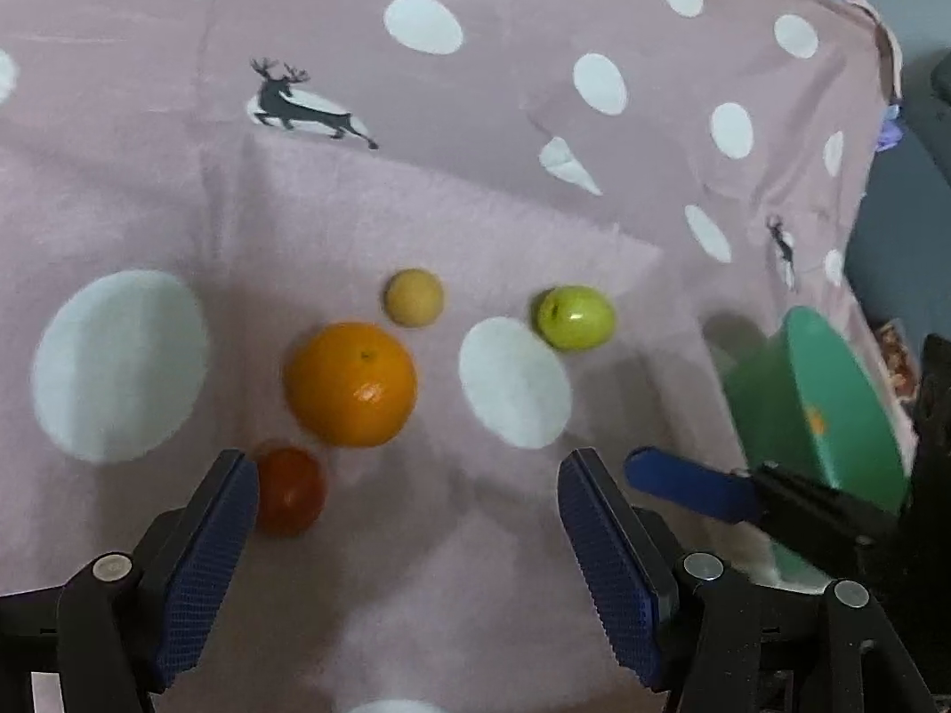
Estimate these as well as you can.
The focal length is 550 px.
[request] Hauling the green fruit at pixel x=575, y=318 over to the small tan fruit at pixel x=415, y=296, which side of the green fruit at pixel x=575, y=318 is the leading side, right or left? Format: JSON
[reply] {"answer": "left"}
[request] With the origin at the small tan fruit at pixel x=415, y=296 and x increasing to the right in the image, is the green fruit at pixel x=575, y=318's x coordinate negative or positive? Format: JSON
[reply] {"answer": "positive"}
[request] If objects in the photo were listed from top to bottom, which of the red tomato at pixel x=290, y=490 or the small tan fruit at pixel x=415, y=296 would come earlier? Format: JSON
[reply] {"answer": "the small tan fruit"}
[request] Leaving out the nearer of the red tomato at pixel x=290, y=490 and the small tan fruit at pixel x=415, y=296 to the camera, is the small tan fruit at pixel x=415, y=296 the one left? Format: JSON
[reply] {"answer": "yes"}
